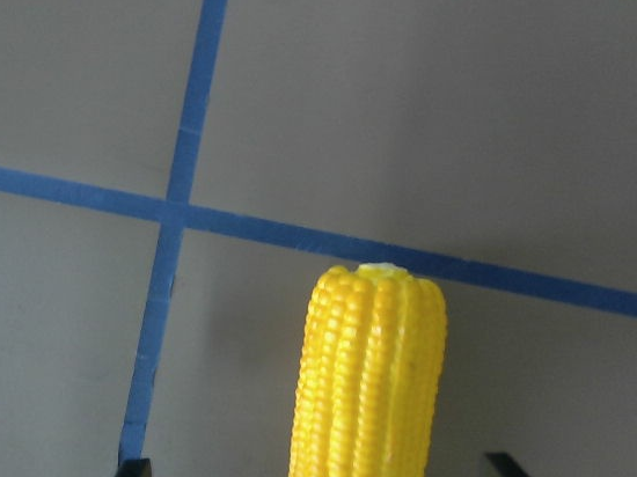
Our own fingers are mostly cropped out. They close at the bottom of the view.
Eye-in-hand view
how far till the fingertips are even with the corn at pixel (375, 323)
About 2.8 cm

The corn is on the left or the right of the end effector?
Right

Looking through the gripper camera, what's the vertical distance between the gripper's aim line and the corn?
Up by 3.9 cm

